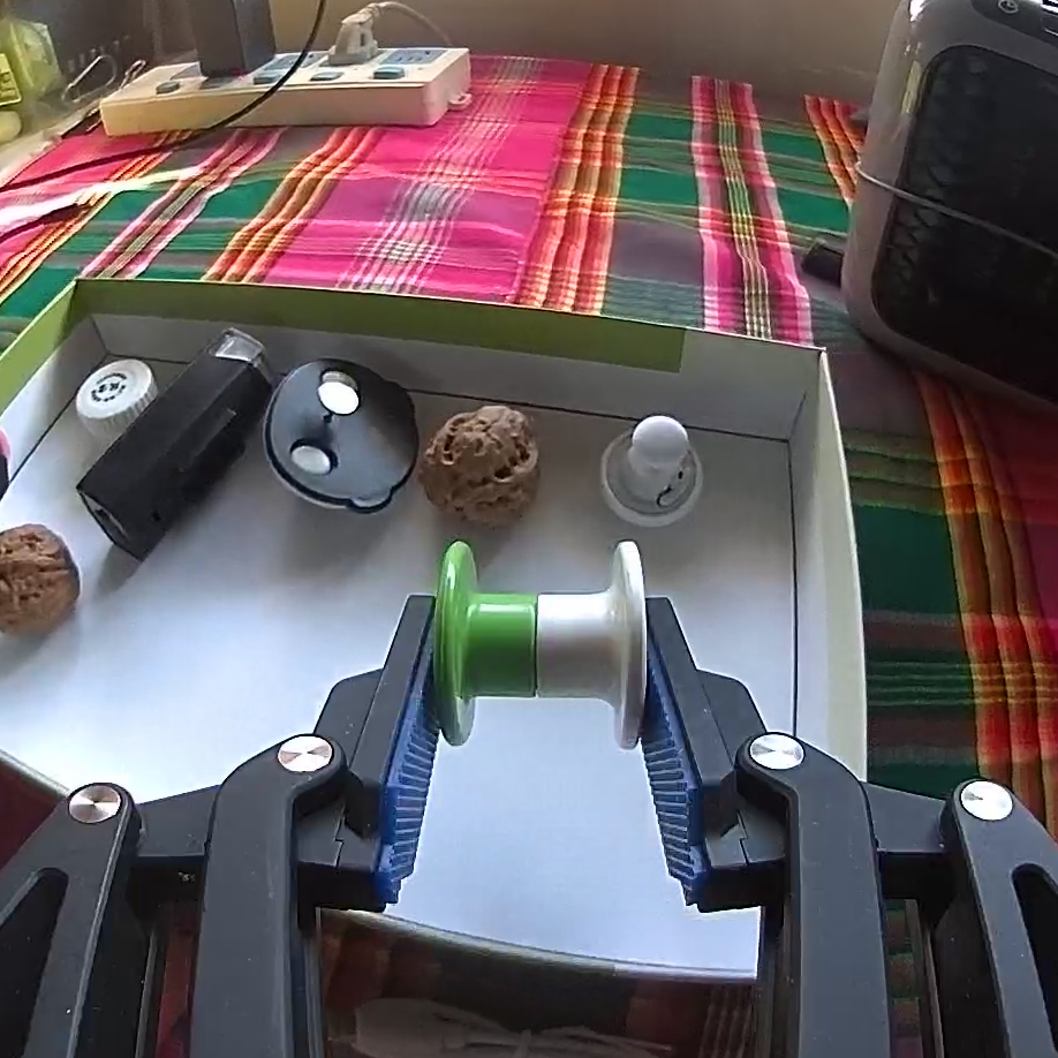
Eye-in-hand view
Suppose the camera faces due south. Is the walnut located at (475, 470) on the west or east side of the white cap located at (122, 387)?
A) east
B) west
B)
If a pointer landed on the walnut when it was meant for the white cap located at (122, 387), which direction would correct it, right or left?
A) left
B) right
A)
